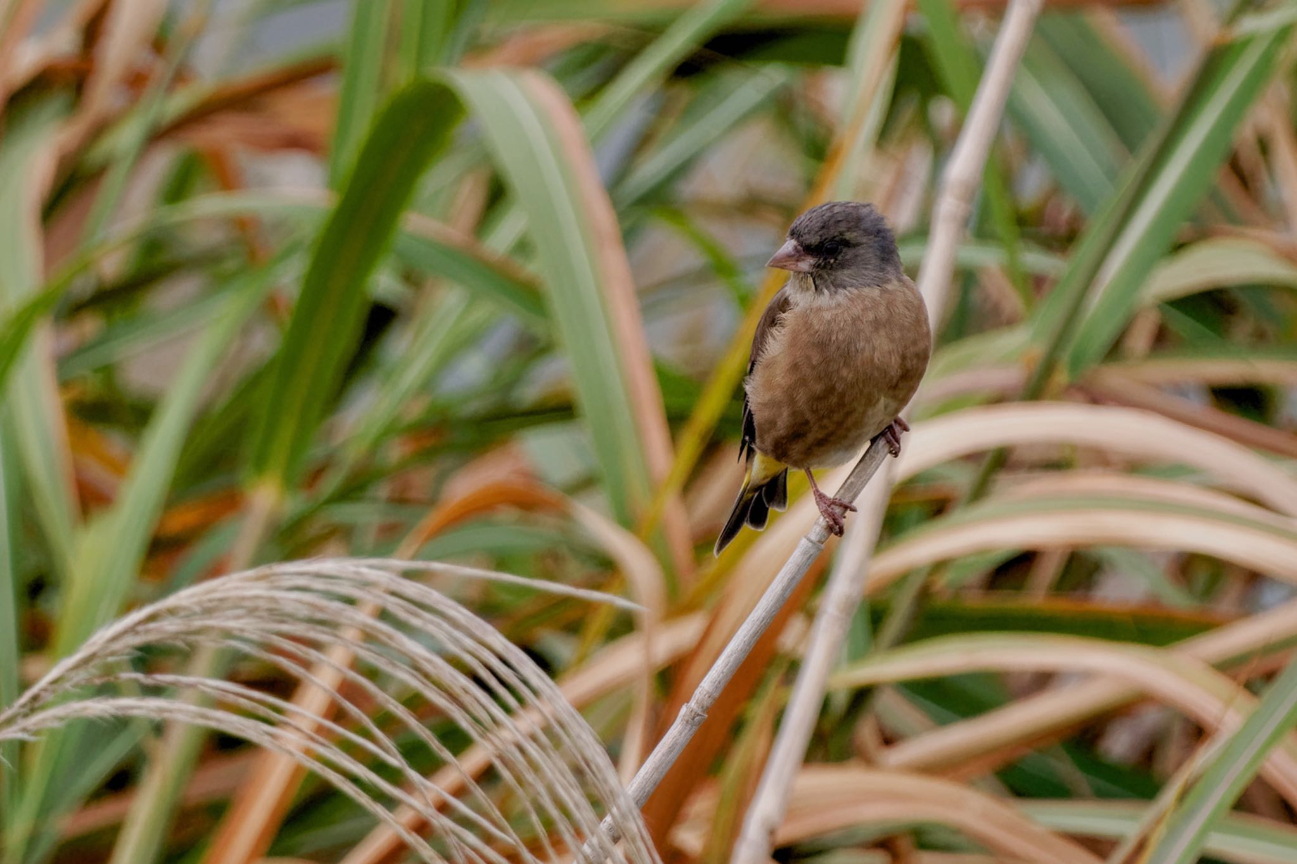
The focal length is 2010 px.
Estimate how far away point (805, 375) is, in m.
0.72
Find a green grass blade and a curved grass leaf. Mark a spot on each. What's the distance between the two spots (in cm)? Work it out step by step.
Green grass blade: at (564, 270), depth ≈ 86.0 cm
Curved grass leaf: at (346, 277), depth ≈ 89.1 cm
Offset in the image plane ≈ 9.8 cm
Depth offset = 89.1 − 86.0 = 3.1 cm
Straight-line distance = √(offset in the image plane² + depth offset²) = √(9.8² + 3.1²) = 10.3 cm
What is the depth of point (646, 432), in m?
0.84
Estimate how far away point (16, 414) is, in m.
0.96
